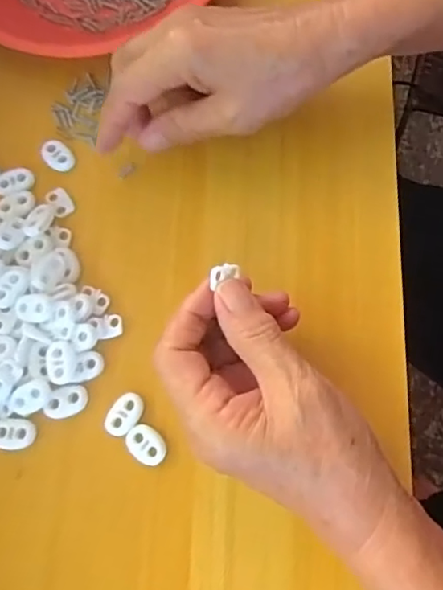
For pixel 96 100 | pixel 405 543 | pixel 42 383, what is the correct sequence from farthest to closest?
1. pixel 96 100
2. pixel 42 383
3. pixel 405 543

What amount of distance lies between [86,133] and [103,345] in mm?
134

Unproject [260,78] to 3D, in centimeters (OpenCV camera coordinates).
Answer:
(2.1, -11.3, 28.2)

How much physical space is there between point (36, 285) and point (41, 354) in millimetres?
37

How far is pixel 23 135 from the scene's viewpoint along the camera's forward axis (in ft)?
1.387

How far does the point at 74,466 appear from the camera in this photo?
0.332m

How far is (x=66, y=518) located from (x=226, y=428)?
0.126 metres

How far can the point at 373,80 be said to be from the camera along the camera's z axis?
0.326 meters

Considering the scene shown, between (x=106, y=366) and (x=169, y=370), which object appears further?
(x=106, y=366)

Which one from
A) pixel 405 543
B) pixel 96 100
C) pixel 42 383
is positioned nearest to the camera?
pixel 405 543

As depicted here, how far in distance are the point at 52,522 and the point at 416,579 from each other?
18.9 centimetres

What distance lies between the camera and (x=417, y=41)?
29.0 centimetres

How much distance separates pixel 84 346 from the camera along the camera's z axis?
13.08 inches

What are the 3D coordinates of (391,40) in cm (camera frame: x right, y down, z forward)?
(9.1, -13.8, 27.9)

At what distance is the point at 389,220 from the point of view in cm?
33.7

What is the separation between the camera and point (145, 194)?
0.354 meters

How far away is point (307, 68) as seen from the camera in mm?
281

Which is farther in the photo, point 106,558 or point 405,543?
point 106,558

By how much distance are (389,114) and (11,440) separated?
11.04 inches

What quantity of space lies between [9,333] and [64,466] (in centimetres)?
7.6

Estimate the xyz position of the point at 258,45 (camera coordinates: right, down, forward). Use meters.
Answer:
(0.019, -0.129, 0.279)

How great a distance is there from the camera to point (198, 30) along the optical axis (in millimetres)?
282

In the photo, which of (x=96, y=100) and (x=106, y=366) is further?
(x=96, y=100)
